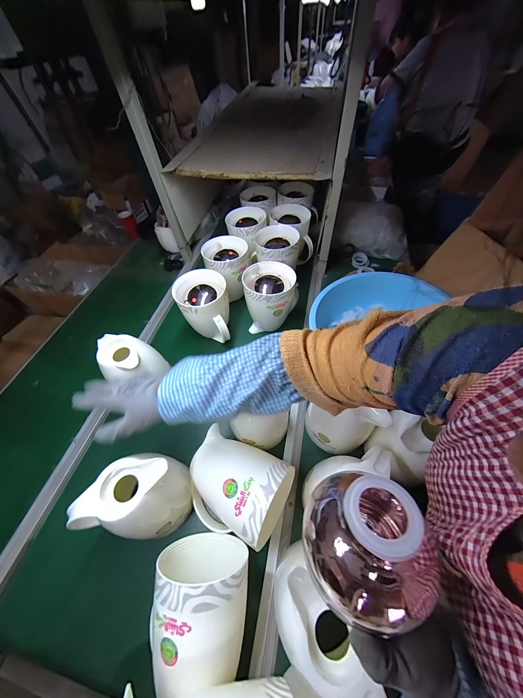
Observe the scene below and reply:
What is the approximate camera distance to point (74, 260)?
1.410m

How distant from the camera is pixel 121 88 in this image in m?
0.597

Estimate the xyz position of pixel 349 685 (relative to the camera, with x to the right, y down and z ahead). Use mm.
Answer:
(99, 377, 260)

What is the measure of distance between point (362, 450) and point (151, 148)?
103.9 cm

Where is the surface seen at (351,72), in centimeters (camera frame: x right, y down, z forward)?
(19.3, -59.0, 49.6)

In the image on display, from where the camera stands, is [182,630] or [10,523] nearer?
[182,630]

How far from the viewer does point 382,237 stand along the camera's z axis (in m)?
0.921

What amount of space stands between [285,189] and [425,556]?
1.193 metres

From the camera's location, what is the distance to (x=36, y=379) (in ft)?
2.406

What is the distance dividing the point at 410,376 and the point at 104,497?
0.479 metres

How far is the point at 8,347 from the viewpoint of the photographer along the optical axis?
115.6cm

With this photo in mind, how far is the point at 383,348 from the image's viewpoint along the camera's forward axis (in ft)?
0.805

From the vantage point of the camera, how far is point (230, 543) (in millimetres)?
450

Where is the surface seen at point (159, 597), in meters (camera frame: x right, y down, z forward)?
(-0.147, 0.359, 0.335)

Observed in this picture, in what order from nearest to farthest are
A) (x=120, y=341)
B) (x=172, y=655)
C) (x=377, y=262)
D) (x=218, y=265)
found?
(x=172, y=655), (x=120, y=341), (x=218, y=265), (x=377, y=262)

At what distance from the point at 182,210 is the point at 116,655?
3.939 feet

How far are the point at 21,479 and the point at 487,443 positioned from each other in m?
1.014

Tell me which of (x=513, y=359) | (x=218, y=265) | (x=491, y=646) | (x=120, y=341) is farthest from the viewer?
(x=218, y=265)

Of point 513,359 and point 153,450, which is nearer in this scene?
point 513,359

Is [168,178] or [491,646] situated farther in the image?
[168,178]

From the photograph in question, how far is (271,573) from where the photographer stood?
0.445m

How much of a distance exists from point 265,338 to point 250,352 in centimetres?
3.3

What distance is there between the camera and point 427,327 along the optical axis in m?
0.218
